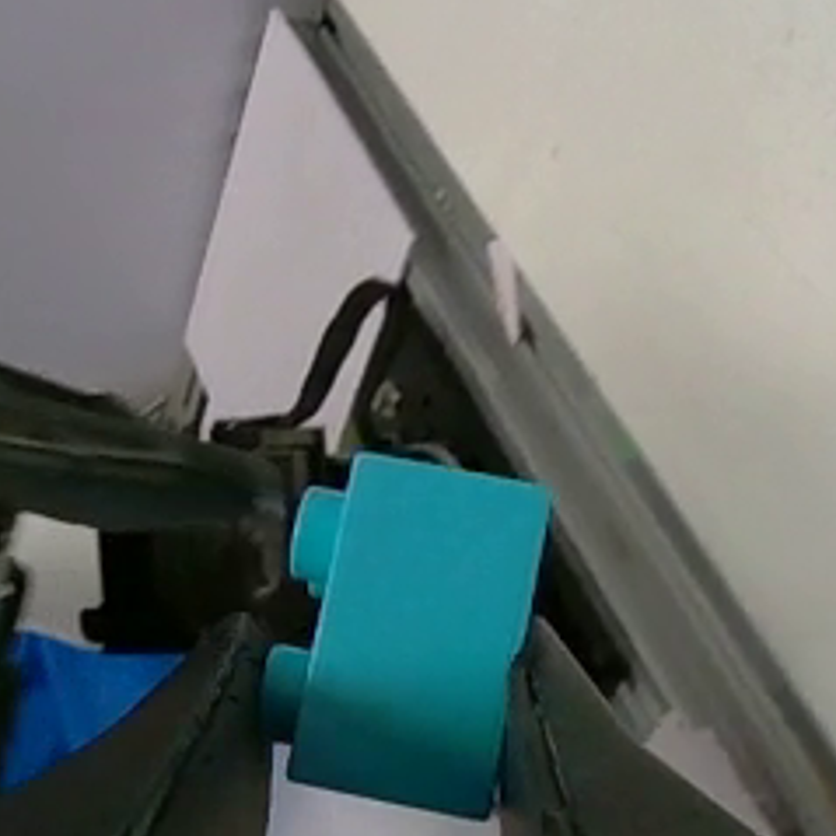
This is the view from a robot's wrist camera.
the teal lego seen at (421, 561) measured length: 3.2 centimeters
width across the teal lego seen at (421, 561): 1.9 centimeters
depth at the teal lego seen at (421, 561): 13.3 centimeters
